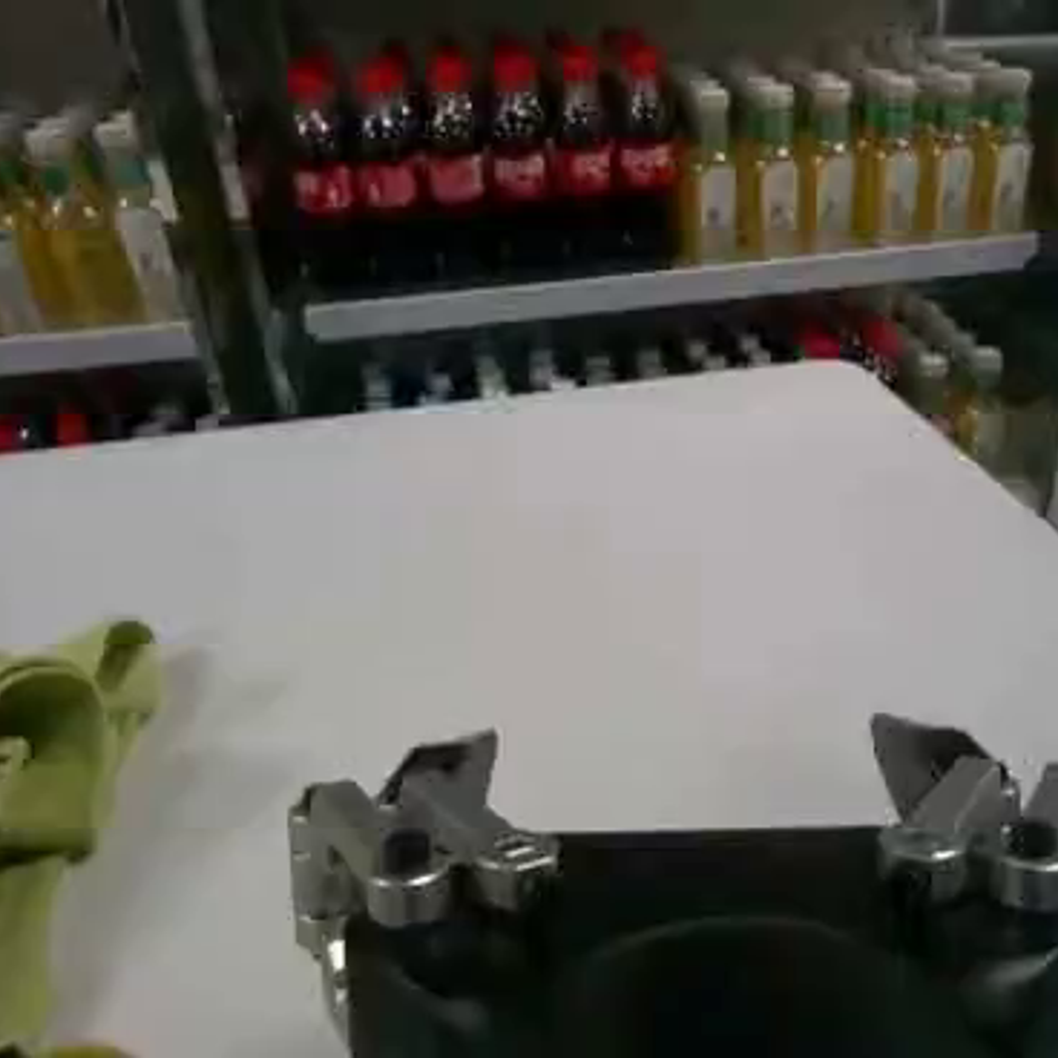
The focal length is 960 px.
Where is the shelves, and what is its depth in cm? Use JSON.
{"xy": [602, 286], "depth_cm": 108.8}
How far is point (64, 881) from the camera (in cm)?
29.6
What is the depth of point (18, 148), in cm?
98.8
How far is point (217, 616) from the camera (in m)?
0.423
